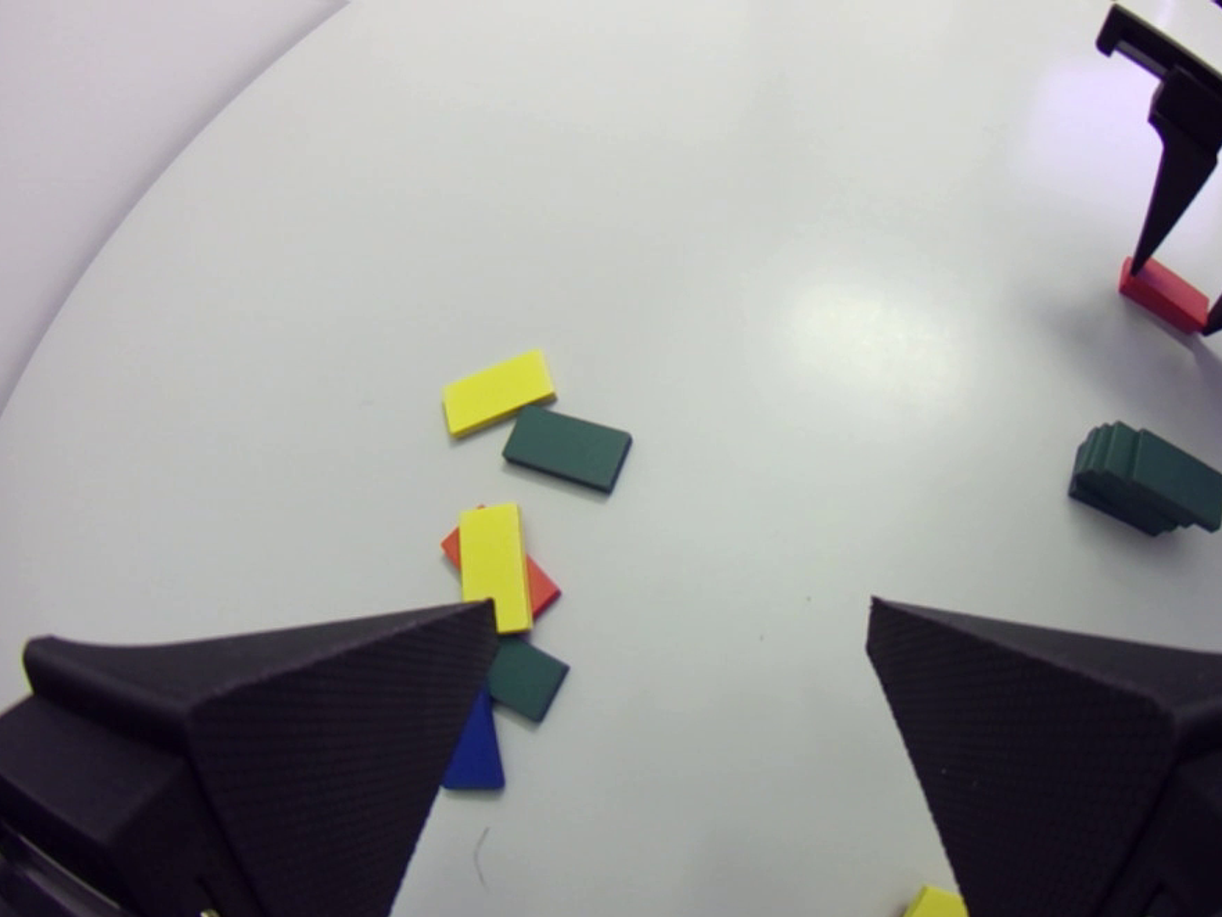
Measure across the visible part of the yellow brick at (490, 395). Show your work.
True size ≈ 4.2 cm
Endpoints: (444, 415), (548, 371)
Size in pixels = √((548 - 444)² + (415 - 371)²) = 113 px
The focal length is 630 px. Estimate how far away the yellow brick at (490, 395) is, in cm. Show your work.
Depth = focal length × true size / size in pixels = 630 × 4.2 / 113 = 23.4 cm
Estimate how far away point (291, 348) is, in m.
0.26
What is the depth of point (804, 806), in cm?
16.3
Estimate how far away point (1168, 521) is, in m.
0.17
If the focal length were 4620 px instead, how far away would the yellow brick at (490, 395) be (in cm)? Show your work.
Depth = focal length × true size / size in pixels = 4620 × 4.2 / 113 = 171.7 cm
